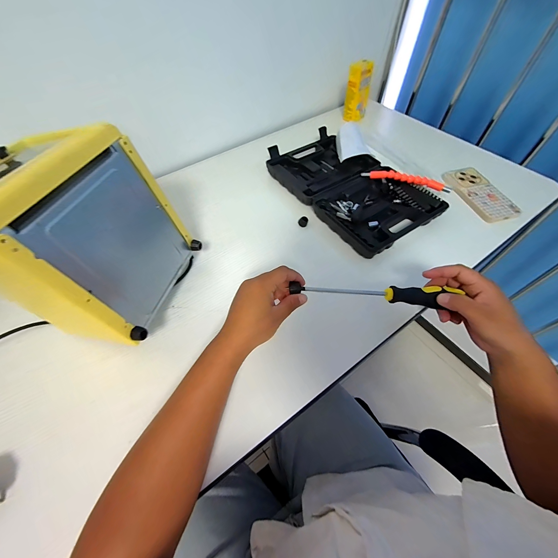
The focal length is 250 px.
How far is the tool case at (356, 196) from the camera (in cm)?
53.9
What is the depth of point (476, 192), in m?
0.516
